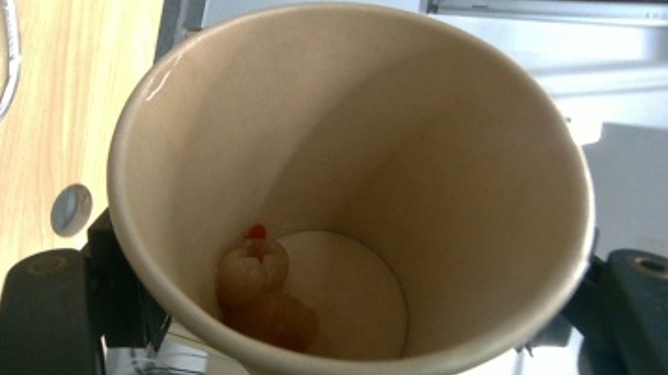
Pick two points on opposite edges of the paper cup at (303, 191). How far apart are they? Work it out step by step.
True size ≈ 8.0 cm
Endpoints: (109, 191), (590, 191)
Size in the image = 590 − 109 = 481 px
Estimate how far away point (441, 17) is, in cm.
137.4
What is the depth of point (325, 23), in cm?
10.0
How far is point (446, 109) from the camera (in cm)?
10.4
